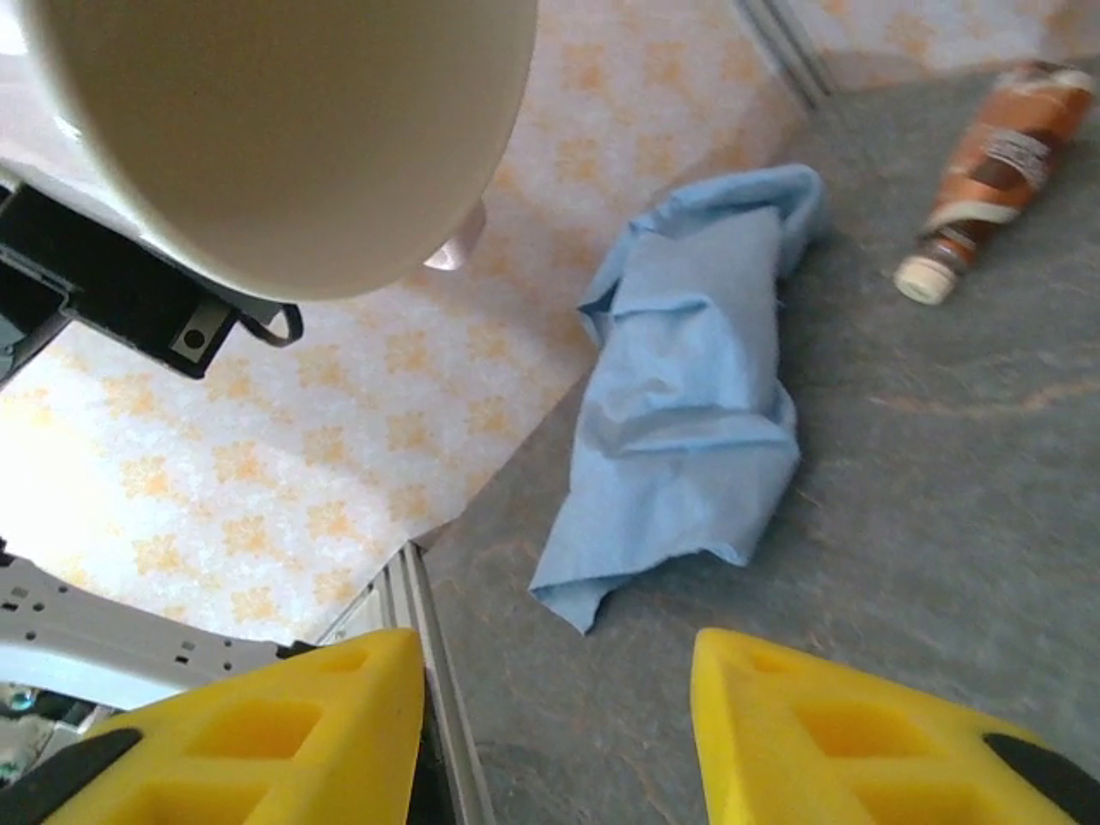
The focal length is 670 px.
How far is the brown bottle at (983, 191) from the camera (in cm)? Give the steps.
Actual span: about 17.2 cm
Edge pixels: (918, 300), (1061, 65)
Apparent span = sqrt((1061 - 918)^2 + (300 - 65)^2) = 275 px
Depth = focal length * actual span / apparent span = 670 * 17.2 / 275 = 41.9 cm
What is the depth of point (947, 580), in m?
0.341
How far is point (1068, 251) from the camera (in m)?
0.408
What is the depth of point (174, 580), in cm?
76.3
